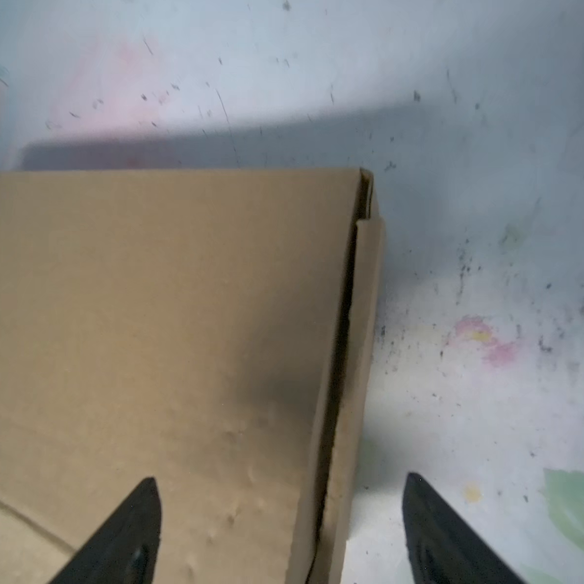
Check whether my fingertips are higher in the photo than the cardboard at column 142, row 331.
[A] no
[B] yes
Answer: A
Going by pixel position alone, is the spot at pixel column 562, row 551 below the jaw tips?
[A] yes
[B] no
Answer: A
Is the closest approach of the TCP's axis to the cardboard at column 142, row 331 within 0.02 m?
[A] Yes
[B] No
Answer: B
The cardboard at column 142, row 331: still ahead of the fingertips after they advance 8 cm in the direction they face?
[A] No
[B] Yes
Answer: A
